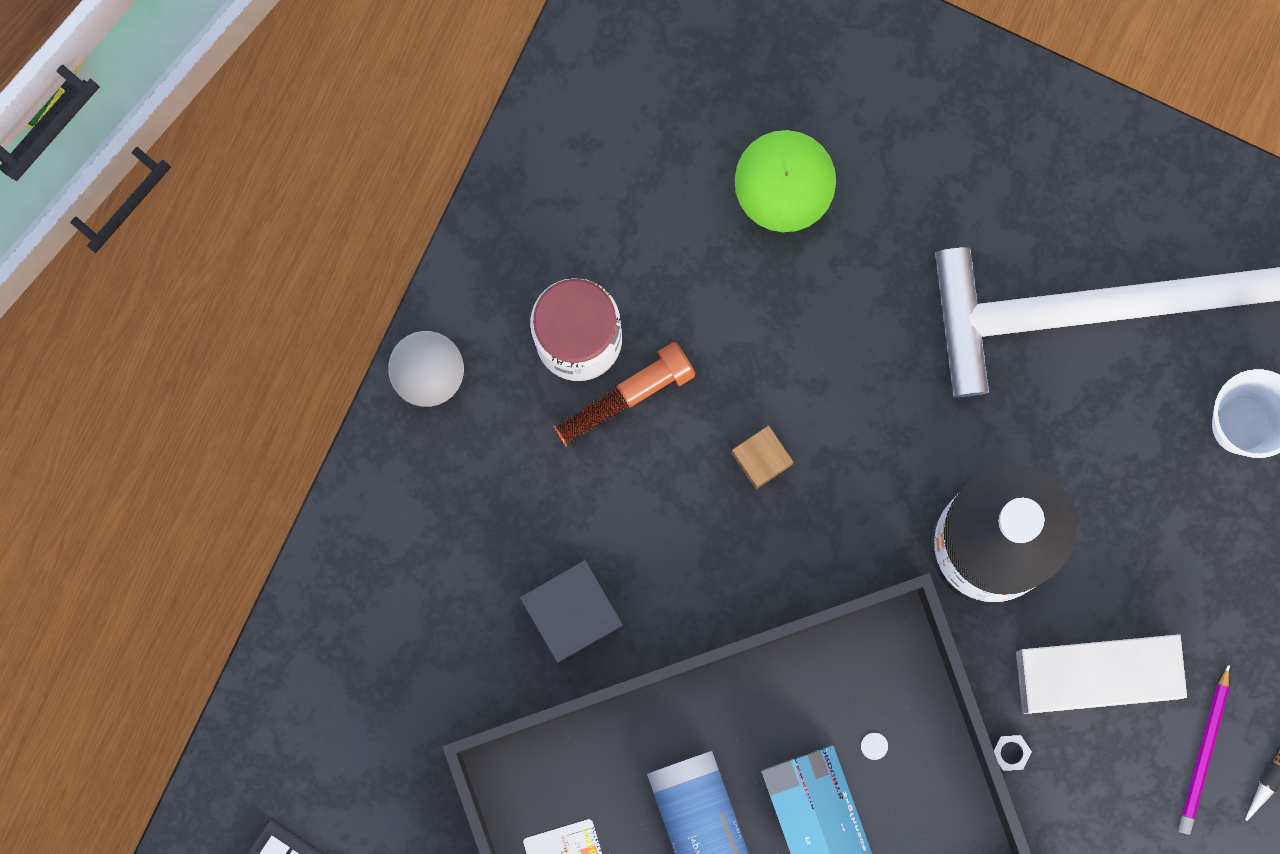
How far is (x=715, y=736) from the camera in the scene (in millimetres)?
3215

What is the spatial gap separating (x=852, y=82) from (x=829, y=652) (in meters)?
0.43

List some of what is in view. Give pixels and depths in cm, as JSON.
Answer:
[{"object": "block", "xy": [762, 457], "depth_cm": 320.2}, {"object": "coin", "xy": [874, 746], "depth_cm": 321.1}]

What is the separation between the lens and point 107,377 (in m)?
4.02

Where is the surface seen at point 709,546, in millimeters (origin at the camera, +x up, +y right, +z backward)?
(-90, 52, -3230)

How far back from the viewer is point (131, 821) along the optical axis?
13.063 ft

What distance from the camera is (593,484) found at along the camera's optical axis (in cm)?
323.5

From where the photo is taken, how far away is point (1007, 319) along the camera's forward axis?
3.22 meters

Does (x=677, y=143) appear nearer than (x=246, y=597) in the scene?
Yes

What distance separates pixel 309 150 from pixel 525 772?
3.270 feet

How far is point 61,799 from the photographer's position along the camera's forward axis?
13.071ft

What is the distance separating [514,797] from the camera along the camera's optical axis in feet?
10.54

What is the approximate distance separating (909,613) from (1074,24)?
98.9 cm

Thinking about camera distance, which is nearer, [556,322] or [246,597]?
[556,322]

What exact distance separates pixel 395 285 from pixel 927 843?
1.03m

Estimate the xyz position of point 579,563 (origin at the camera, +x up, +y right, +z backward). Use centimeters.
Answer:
(-10.1, -4.5, -317.4)

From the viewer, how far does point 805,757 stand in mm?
3150
